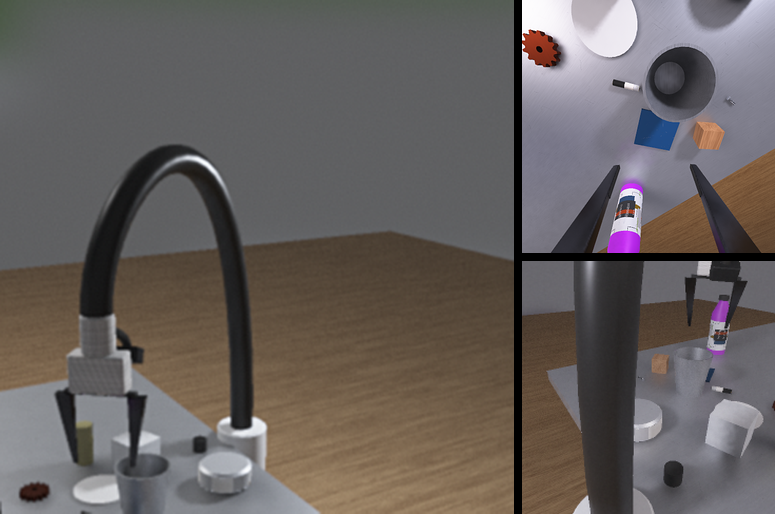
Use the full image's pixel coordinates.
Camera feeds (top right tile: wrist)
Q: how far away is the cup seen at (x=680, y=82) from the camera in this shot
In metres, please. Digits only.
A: 0.219
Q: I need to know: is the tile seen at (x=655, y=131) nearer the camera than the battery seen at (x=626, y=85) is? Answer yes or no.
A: No
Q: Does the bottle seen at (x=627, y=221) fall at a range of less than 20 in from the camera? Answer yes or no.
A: Yes
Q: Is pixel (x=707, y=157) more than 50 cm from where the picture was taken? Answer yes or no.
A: No
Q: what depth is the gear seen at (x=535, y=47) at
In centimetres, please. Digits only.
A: 19.7
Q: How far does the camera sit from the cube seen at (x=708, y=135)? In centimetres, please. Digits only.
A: 22.4
